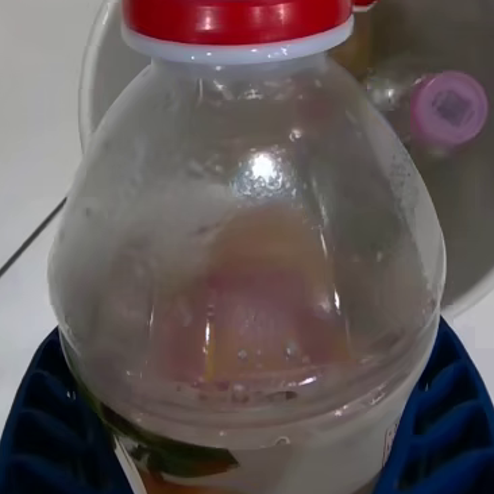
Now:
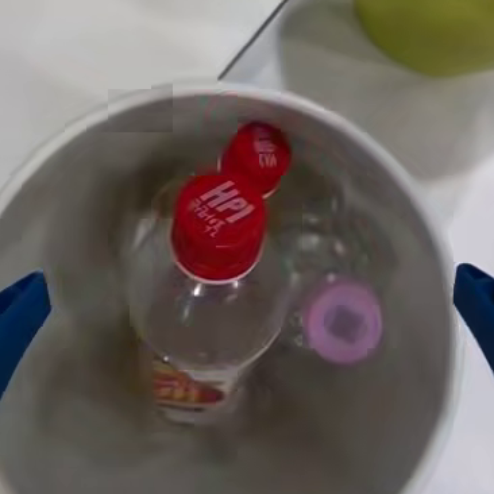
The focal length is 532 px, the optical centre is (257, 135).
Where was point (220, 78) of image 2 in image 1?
out of view
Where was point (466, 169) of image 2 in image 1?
out of view
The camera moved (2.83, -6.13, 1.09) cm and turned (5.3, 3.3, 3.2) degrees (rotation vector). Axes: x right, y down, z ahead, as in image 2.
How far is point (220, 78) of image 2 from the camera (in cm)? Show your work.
Same point in image 1: out of view, so can't triangulate
Estimated depth ≈ 43.4 cm
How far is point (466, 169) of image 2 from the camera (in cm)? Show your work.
Same point in image 1: out of view, so can't triangulate
Estimated depth ≈ 44.5 cm
